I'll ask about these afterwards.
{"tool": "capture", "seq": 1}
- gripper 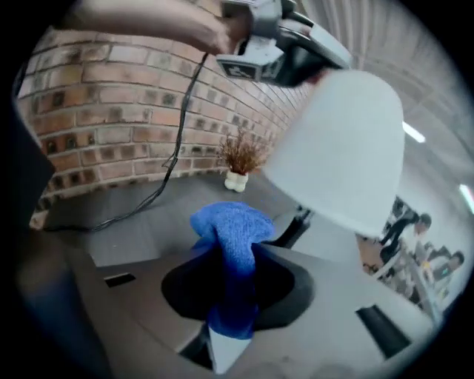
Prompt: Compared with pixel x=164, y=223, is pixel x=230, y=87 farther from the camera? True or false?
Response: True

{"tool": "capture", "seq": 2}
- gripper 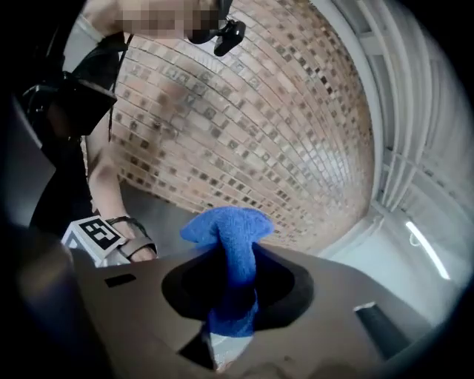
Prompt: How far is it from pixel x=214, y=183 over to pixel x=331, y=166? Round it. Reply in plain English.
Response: They're about 40 inches apart.

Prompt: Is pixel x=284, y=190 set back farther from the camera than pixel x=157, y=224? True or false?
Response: True

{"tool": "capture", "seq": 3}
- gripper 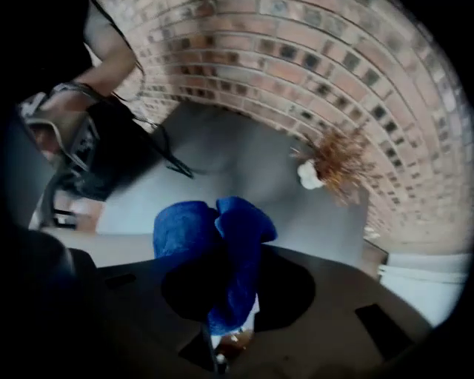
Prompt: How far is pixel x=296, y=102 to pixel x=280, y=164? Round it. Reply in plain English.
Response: ~9 inches

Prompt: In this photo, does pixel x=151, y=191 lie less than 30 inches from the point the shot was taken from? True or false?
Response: True

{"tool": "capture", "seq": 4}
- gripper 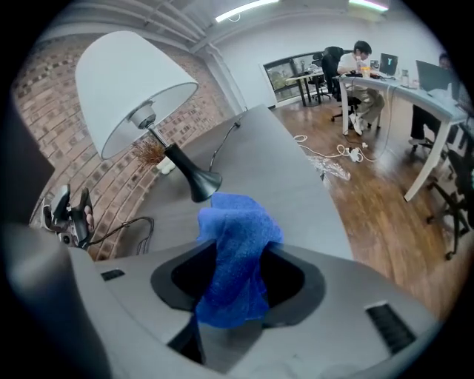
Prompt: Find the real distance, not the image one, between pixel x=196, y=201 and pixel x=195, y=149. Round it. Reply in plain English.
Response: Close to 20 inches.

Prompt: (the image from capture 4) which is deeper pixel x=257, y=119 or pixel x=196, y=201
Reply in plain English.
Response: Pixel x=257, y=119, it's more distant.

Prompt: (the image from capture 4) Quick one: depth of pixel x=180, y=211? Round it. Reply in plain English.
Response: 11 inches.

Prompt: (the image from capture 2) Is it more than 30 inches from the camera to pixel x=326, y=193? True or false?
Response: True

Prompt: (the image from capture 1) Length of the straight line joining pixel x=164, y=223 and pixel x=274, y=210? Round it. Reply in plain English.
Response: Estimated: 15 inches.

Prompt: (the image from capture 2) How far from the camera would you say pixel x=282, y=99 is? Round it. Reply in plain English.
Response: 18 inches from the camera.

